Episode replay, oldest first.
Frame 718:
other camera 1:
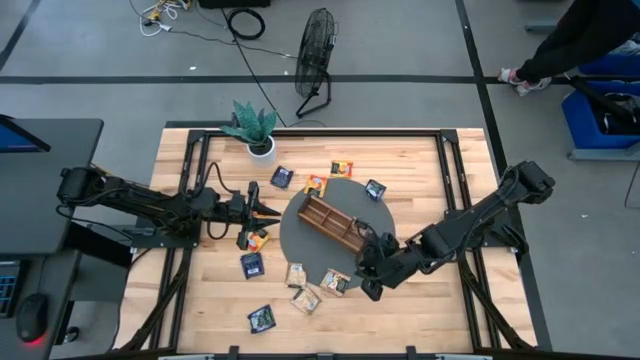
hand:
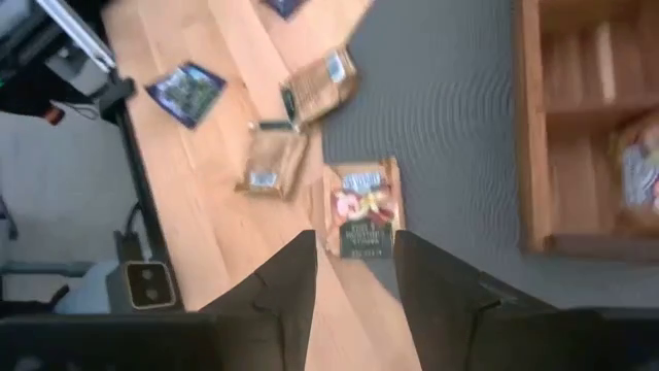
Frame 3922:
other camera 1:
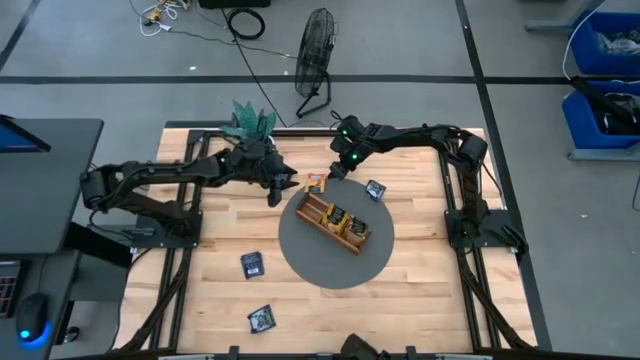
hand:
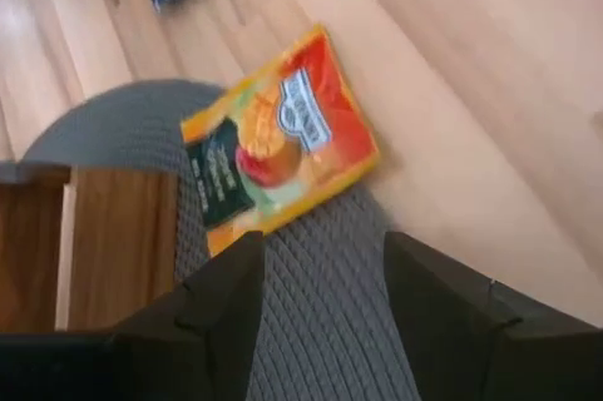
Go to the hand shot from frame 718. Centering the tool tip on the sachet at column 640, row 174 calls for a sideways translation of 16 cm right.
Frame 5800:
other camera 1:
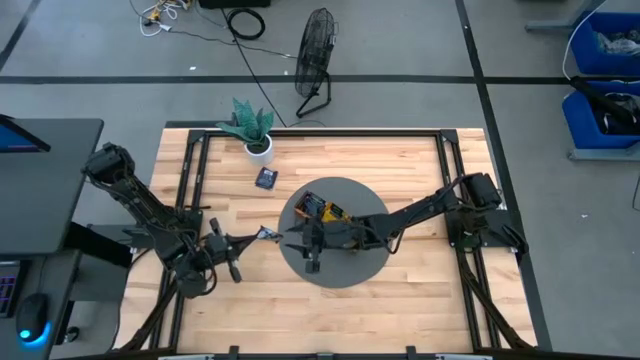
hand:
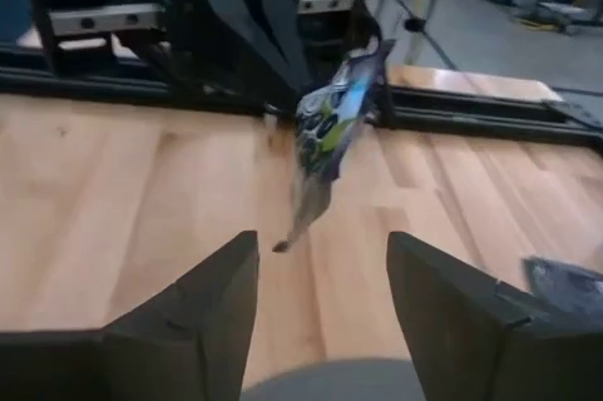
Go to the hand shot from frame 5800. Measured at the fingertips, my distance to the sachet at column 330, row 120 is 5 cm.
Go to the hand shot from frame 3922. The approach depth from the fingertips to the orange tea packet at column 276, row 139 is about 5 cm.
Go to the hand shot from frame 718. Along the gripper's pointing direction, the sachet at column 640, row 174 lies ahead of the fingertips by 7 cm.
